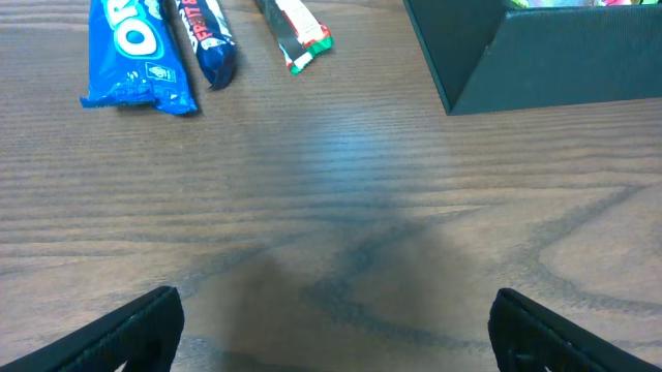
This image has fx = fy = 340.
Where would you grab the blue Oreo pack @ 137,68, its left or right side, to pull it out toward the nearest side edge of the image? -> Left
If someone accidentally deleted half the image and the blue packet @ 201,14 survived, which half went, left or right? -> Right
